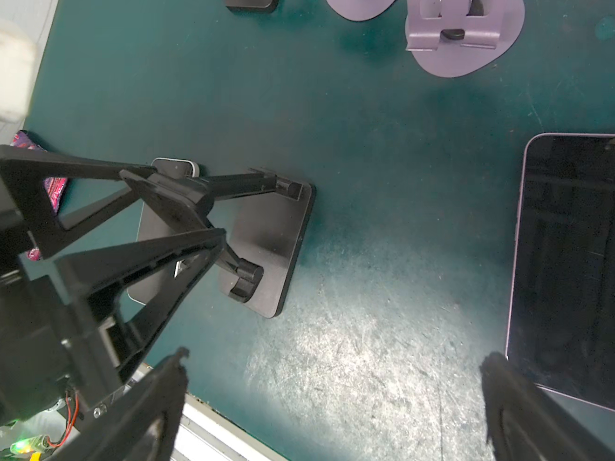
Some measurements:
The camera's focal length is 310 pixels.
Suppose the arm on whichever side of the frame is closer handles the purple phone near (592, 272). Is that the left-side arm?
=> No
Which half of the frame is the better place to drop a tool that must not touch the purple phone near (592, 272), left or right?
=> Left
